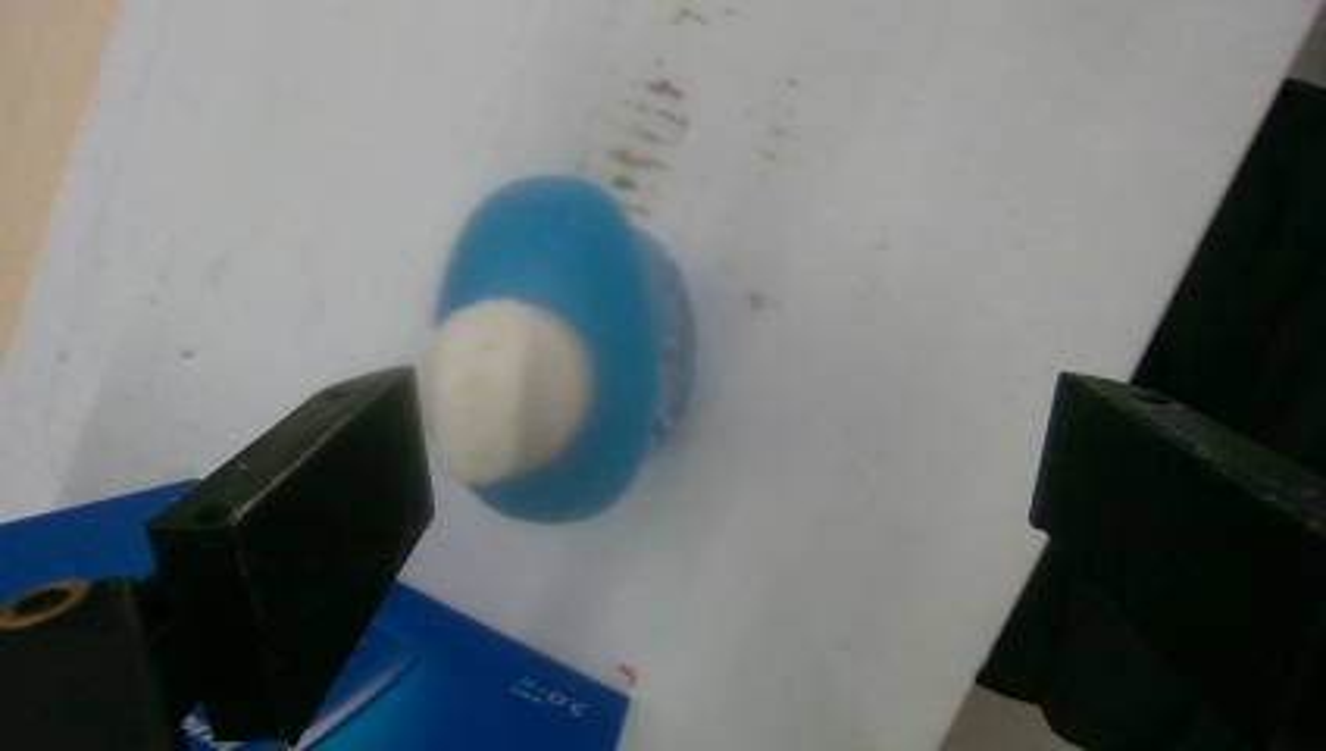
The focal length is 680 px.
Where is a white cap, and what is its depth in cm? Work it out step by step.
Location: (505, 389)
Edges: (476, 306), (535, 468)
Apparent span = sqrt((535 - 476)**2 + (468 - 306)**2) = 172 px
True span ~ 3.2 cm
Depth = focal length * true span / apparent span = 680 * 3.2 / 172 = 12.7 cm
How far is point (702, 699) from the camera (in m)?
0.321
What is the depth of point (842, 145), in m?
0.295
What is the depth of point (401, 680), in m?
0.270
